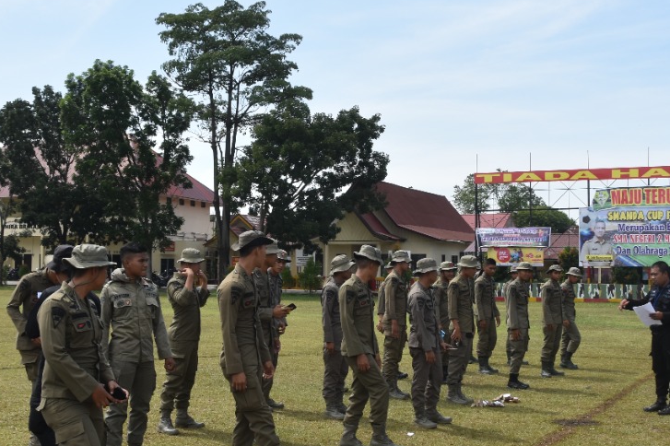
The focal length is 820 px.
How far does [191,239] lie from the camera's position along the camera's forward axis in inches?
2450

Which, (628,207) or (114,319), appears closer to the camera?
(114,319)

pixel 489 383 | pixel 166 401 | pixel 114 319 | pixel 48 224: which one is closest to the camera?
pixel 114 319

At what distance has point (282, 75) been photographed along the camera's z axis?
153 feet

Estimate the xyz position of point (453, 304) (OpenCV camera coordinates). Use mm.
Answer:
(1746, 1207, 12293)

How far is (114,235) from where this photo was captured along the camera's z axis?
46024 mm

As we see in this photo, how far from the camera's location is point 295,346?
1822 centimetres

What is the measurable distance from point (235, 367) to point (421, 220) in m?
54.9

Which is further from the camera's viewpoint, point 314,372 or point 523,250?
point 523,250

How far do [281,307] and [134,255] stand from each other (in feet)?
6.85

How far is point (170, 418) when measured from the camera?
8.76m

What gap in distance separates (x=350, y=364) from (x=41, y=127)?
46.0 m

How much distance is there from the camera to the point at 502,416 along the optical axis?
10.2m

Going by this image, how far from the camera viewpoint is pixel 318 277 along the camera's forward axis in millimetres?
47790

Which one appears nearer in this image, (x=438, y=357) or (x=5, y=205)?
(x=438, y=357)

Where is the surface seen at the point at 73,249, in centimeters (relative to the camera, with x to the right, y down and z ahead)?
(-185, 19, 563)

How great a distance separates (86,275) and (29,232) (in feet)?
160

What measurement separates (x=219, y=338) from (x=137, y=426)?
12873mm

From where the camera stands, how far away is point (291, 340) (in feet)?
63.9

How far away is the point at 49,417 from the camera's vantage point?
16.1 feet

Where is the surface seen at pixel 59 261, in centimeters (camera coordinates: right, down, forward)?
(-216, 30, 624)

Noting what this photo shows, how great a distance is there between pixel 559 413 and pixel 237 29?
39418 millimetres

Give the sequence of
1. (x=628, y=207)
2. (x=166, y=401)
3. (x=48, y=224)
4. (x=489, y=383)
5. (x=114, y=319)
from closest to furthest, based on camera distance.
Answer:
(x=114, y=319) → (x=166, y=401) → (x=489, y=383) → (x=628, y=207) → (x=48, y=224)
